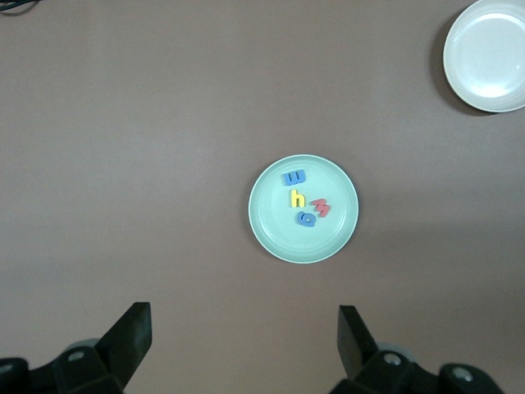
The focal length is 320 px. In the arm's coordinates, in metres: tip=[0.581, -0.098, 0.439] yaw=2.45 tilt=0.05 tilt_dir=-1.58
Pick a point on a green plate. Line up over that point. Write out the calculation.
Green plate: pixel (305, 234)
Where the gripper would land: (267, 221)
Offset right in the image: about 0.072 m
Offset up in the image: about -0.026 m
Image right, in the arm's axes = (cos(yaw), sin(yaw)) = (cos(2.45), sin(2.45)) = (-0.770, 0.638)
Image up, in the arm's axes = (-sin(yaw), cos(yaw)) = (-0.638, -0.770)
Move = offset right * image right + offset up * image up = 0.072 * (-0.770, 0.638) + (-0.026) * (-0.638, -0.770) = (-0.039, 0.066) m
New position = tip + move = (0.581, -0.098) + (-0.039, 0.066) = (0.542, -0.032) m
Distance to move = sqrt((-0.039)^2 + 0.066^2) = 0.077 m
Lined up before the move (within 0.02 m)? 0.077 >= 0.02, so no
